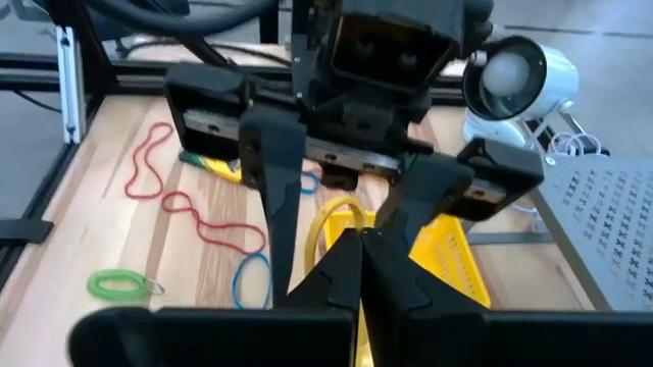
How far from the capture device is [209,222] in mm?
403

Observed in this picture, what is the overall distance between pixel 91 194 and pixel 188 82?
0.359 m

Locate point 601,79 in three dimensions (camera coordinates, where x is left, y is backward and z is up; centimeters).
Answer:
(-210.6, -253.0, 81.4)

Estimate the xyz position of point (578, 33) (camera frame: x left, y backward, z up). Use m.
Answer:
(-2.292, -3.010, 1.387)

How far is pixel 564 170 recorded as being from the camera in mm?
304

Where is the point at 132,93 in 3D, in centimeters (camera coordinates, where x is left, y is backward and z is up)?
(31.2, -53.0, 14.7)

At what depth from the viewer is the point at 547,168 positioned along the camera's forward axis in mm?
303

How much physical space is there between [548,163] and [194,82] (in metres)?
0.310

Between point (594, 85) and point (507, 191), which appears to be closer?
point (507, 191)

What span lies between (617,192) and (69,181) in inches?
23.49

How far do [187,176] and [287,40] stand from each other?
36.6 centimetres

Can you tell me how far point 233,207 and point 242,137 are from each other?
0.289 m

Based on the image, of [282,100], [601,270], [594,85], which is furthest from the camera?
[594,85]

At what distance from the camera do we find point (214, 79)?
0.145 metres

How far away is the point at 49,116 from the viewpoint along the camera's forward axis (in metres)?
0.491

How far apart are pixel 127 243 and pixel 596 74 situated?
3.311m

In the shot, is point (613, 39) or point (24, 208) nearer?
point (24, 208)

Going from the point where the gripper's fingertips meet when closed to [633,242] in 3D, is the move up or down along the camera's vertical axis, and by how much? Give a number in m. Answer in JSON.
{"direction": "down", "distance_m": 0.027}

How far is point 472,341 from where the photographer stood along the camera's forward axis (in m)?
0.037

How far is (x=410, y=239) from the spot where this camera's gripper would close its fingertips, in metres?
0.043

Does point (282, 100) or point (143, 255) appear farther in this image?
point (143, 255)

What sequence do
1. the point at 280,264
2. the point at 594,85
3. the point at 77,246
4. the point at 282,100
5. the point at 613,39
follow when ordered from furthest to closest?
the point at 613,39, the point at 594,85, the point at 77,246, the point at 282,100, the point at 280,264

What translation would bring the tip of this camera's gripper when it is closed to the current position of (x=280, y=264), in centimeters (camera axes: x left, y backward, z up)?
(2.9, -2.2, -1.3)

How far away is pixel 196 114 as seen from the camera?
160 mm

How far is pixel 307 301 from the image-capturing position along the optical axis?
2.38 inches

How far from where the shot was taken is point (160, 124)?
499 millimetres

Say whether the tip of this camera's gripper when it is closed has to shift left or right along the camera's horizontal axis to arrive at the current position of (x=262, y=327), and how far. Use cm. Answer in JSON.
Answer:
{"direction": "left", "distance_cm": 1.7}
